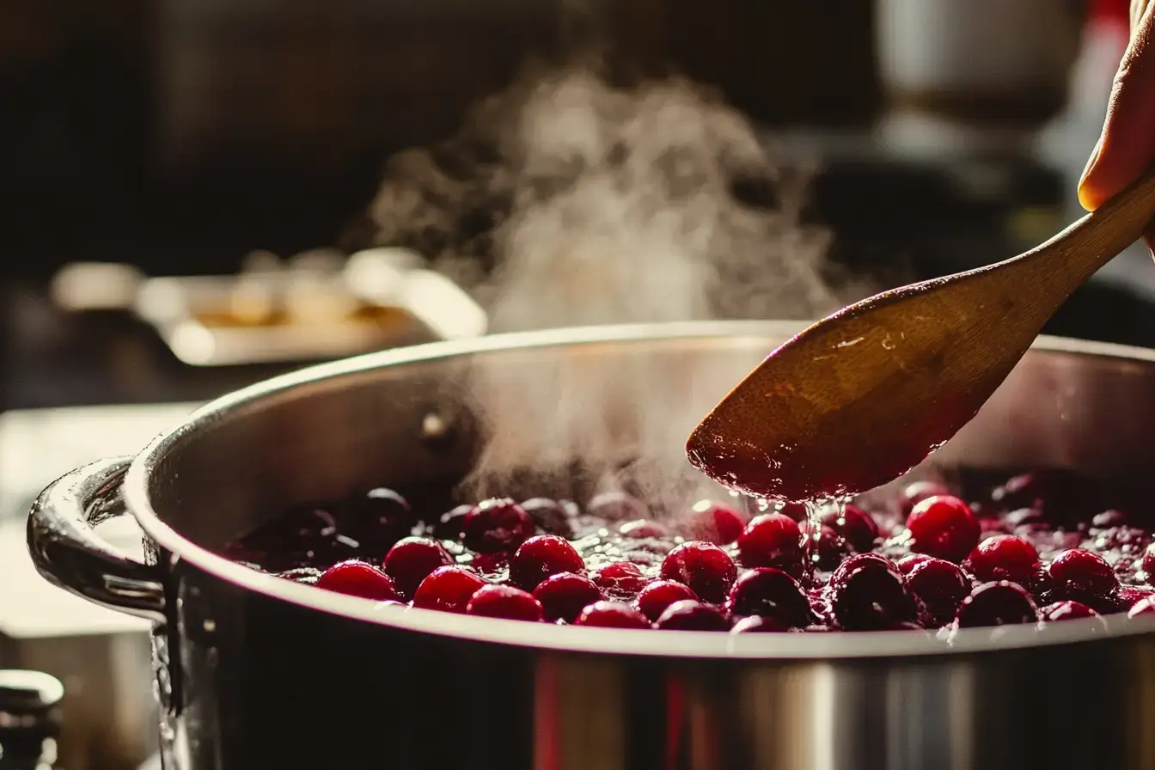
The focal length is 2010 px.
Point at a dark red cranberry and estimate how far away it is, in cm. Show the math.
Pixel: (997, 606)
Endpoints: (959, 611), (1034, 601)
Size in pixels = √((1034 - 959)² + (611 - 601)²) = 76 px
Real size ≈ 1.7 cm
Distance from the camera = focal length × real size / size in pixels = 2010 × 1.7 / 76 = 45.0 cm
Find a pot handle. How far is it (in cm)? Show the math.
Pixel: (88, 548)
Endpoints: (57, 479), (154, 621)
Size in pixels = √((154 - 57)² + (621 - 479)²) = 172 px
Real size ≈ 3.8 cm
Distance from the camera = focal length × real size / size in pixels = 2010 × 3.8 / 172 = 44.4 cm
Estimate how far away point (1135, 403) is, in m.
0.61
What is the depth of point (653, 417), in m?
0.66
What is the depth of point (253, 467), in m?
0.57
